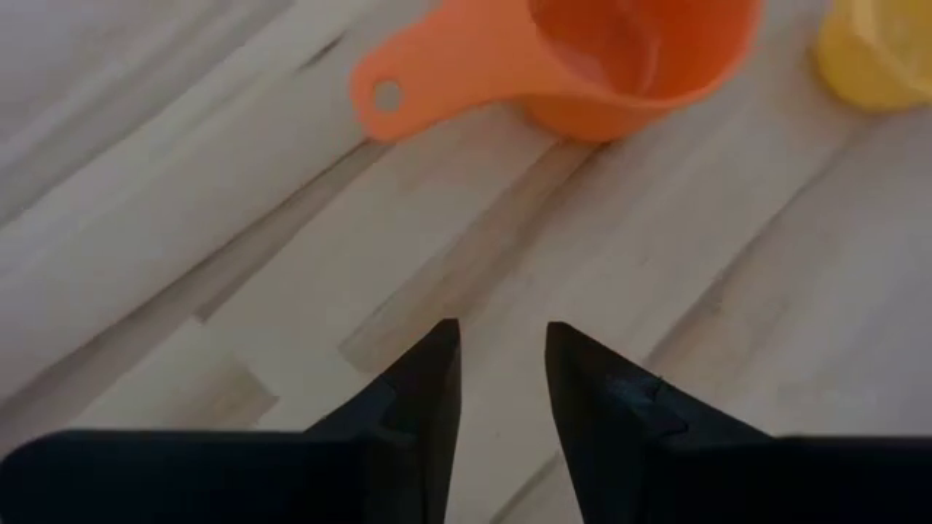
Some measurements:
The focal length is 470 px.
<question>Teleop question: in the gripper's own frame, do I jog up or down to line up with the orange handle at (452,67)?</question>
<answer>up</answer>
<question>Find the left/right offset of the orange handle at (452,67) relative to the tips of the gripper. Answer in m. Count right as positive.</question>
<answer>-0.016</answer>
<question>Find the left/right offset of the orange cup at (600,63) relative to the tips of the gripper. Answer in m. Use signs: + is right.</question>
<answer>0.046</answer>
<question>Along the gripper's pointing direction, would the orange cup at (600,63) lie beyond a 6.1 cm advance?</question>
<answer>Yes.</answer>
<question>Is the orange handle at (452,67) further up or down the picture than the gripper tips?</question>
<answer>Up.</answer>
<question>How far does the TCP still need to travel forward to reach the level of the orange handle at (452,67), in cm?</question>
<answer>6.7</answer>
